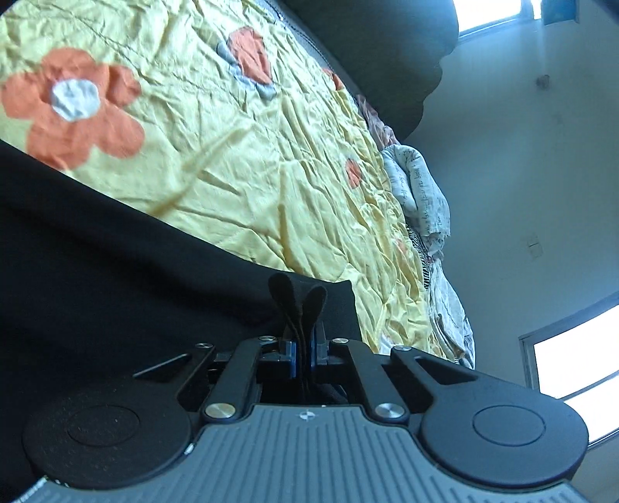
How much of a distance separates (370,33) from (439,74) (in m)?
0.563

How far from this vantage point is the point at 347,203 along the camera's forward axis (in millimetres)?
386

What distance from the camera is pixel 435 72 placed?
4.418ft

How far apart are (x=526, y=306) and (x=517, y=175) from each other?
82.8cm

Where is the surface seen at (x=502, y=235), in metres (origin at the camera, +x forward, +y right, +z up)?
(1.474, 1.192, 0.148)

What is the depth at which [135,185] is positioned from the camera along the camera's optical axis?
0.420ft

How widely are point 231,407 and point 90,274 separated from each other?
8.1 centimetres

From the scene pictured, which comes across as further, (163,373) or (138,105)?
(138,105)

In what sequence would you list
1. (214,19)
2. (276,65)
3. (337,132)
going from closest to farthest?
(214,19), (276,65), (337,132)

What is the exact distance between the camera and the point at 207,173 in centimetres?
17.8

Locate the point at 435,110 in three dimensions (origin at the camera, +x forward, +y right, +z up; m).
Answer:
(1.715, 0.910, 1.064)

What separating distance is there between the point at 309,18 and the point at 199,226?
135.8 cm

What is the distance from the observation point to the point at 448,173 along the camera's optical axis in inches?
65.44

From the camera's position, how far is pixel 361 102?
1.168 m

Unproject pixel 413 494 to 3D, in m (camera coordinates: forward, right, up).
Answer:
(0.035, 0.018, -0.041)

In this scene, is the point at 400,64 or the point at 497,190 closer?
the point at 400,64

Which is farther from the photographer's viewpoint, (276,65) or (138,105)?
(276,65)

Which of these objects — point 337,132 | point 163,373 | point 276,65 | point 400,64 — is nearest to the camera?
point 163,373

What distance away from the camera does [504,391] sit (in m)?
0.059

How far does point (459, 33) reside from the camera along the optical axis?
1140mm

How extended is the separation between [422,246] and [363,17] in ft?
3.684

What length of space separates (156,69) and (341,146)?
13.99 inches

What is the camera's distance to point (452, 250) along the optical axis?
5.375ft
